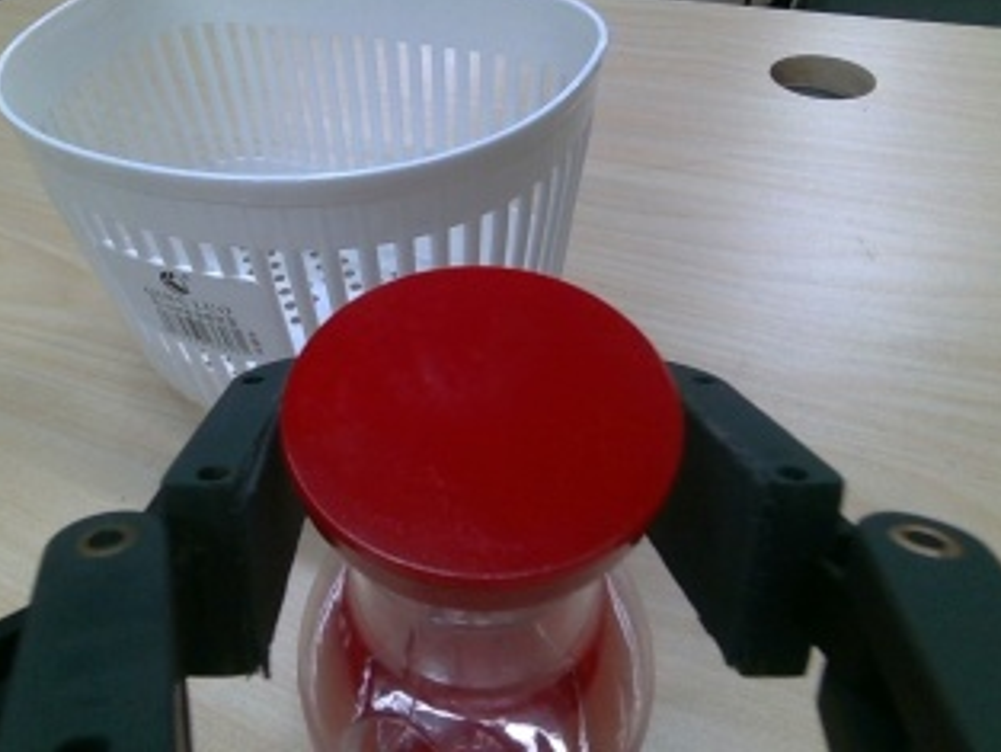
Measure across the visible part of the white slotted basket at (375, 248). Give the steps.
Physical size ≈ 14.2 cm
Edge pixels: (71, 226), (603, 23)
Apparent size = √((603 − 71)² + (226 − 23)²) = 569 px
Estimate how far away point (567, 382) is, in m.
0.076
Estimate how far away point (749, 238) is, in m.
0.273
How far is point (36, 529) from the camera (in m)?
0.203
